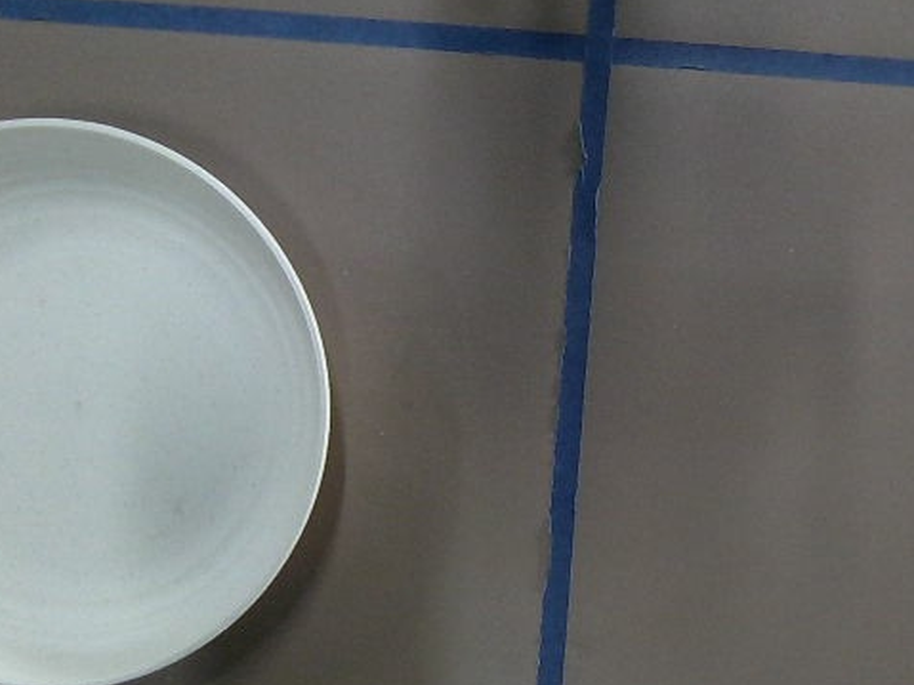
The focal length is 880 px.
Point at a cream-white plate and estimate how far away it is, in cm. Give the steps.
Pixel: (117, 407)
Opposite edges: (144, 138), (144, 676)
Span in pixels = 676 - 138 = 538 px
Physical span ≈ 19.5 cm
Distance = focal length * physical span / span in pixels = 880 * 19.5 / 538 = 31.9 cm
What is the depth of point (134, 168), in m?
0.32
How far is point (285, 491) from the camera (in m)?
0.33
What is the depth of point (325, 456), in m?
0.32
